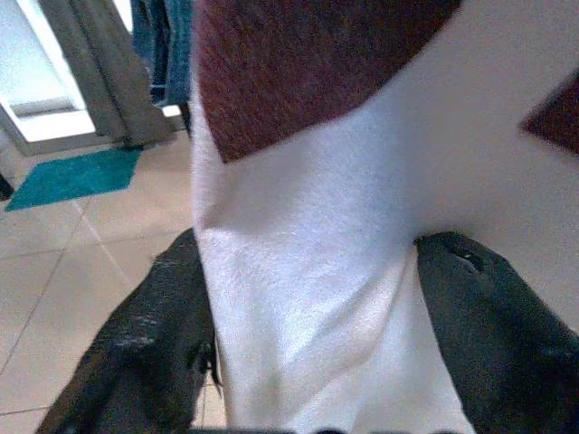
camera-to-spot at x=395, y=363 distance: 10.1 cm
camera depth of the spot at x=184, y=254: 7.0 cm
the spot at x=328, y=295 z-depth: 8.9 cm
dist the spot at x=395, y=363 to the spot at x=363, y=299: 2.3 cm
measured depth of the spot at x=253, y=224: 8.1 cm
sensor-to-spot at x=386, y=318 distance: 10.0 cm
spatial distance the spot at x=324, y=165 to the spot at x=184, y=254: 3.3 cm
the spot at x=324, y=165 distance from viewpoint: 7.4 cm
